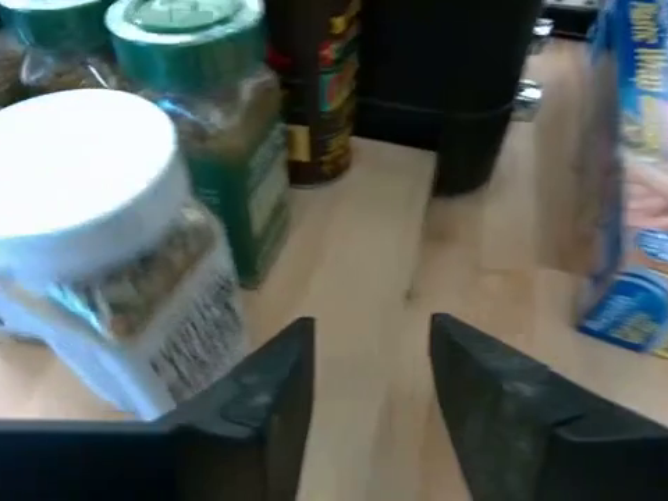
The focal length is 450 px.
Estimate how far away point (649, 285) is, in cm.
19.6
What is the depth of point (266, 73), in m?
0.150
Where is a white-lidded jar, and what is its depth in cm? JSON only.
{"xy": [96, 237], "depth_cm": 8.2}
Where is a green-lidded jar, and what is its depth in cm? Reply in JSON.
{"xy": [189, 42], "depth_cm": 11.8}
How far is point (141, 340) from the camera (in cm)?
10.3
